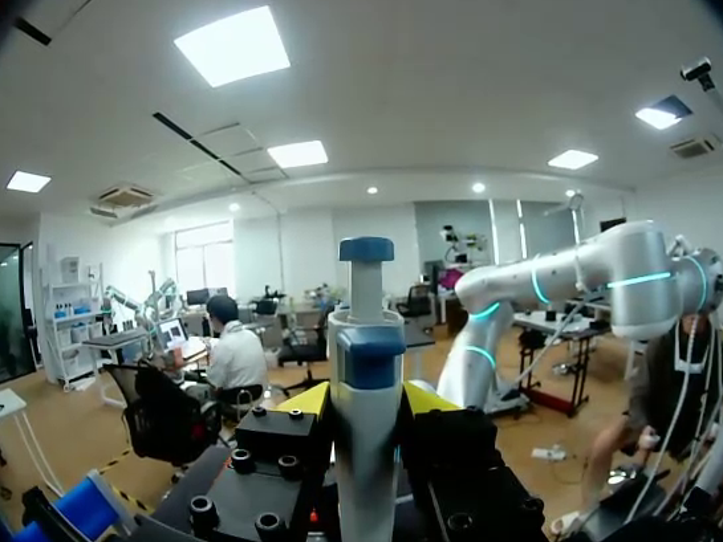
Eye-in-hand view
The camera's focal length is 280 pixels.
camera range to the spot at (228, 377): 1619 millimeters
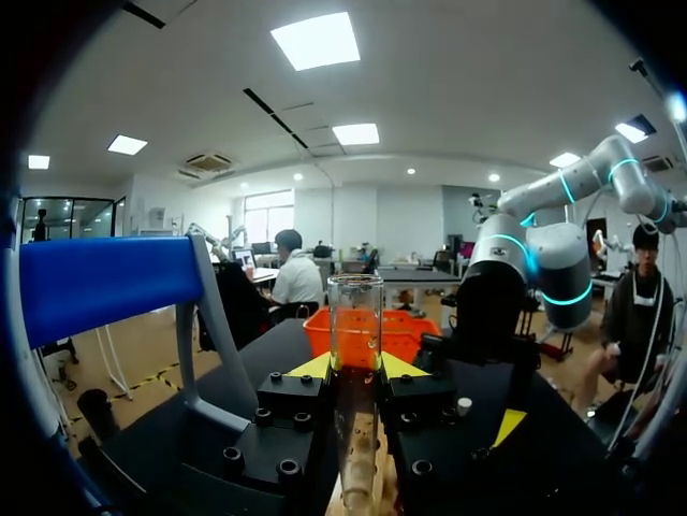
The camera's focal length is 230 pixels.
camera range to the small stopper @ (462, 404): 275 millimeters
